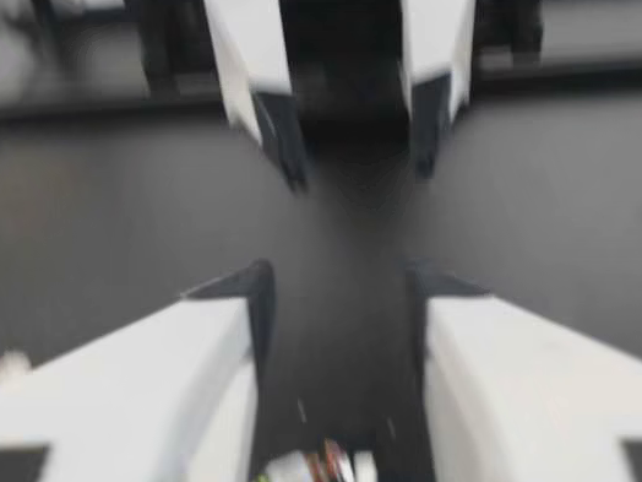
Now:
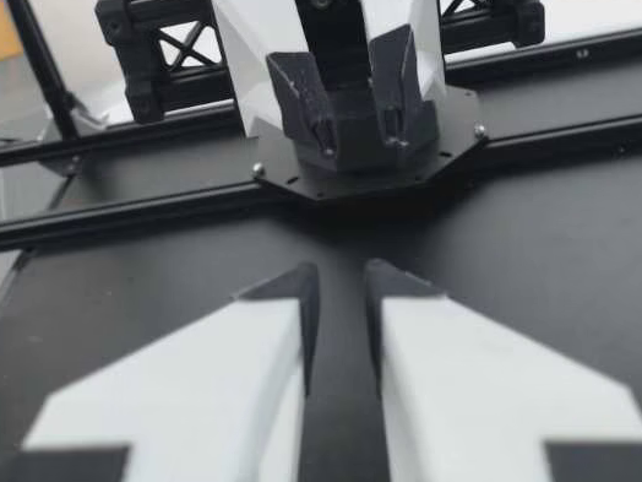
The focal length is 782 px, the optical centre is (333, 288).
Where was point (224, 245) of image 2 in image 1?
[205, 147]
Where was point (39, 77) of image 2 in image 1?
out of view
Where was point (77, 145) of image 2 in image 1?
[51, 20]
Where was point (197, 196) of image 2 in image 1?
[179, 92]
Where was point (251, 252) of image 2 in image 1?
[233, 157]
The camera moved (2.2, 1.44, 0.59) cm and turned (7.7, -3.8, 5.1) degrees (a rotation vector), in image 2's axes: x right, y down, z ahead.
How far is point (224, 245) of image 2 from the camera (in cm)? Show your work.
Match in image 1: (205, 147)
Lens distortion: small
Without the rotation = (205, 147) rotated by (-7.7, 3.8, -5.1) degrees = (252, 264)
Shift in x = 252 − 224 = 28 px
Pixels from centre = 252 − 333 = -81 px
Depth = (focal length × move right − pixels from centre × move ahead) ÷ shift = (782 × 2.2 − (-81) × 0.59) ÷ 28 = (1720.4 − (-47.79)) ÷ 28 = 1768.19 ÷ 28 = 63.1 cm
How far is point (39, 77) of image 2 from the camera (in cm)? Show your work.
Match in image 1: out of view, so can't triangulate
Depth by eye ≈ 82.7 cm
